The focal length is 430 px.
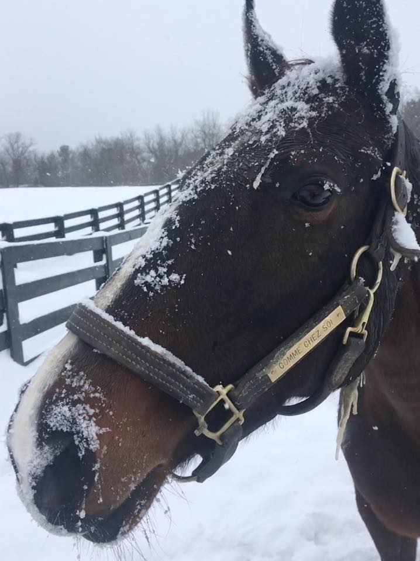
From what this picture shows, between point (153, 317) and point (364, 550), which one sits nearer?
point (153, 317)

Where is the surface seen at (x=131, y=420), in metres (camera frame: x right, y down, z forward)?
(-0.24, 0.43, 1.33)

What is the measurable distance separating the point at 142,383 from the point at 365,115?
1.20 m

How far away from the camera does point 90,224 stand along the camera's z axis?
12922 millimetres

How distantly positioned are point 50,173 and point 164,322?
194 feet

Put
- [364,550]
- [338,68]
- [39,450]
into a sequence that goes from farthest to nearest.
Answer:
1. [364,550]
2. [338,68]
3. [39,450]

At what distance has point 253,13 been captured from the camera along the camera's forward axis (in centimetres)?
199

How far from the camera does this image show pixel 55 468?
132 cm

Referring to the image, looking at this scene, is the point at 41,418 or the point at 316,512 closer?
the point at 41,418

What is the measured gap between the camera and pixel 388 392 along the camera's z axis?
205 centimetres

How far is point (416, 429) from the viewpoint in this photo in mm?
2062

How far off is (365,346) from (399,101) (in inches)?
35.1

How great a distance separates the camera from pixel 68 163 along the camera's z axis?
57.1m

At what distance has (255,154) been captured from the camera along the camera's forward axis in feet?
4.71

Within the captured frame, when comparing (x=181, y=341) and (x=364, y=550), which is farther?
(x=364, y=550)

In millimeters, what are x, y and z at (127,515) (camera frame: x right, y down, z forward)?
(-264, 754, 1388)

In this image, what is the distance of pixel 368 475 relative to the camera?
89.2 inches

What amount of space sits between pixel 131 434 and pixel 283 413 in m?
0.58

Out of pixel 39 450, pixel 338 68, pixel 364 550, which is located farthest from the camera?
pixel 364 550

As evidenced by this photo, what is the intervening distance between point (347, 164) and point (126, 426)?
110 centimetres

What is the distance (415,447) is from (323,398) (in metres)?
0.87

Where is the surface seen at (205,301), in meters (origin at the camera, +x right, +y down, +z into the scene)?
(-0.01, 0.07, 1.38)

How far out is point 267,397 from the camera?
5.04ft
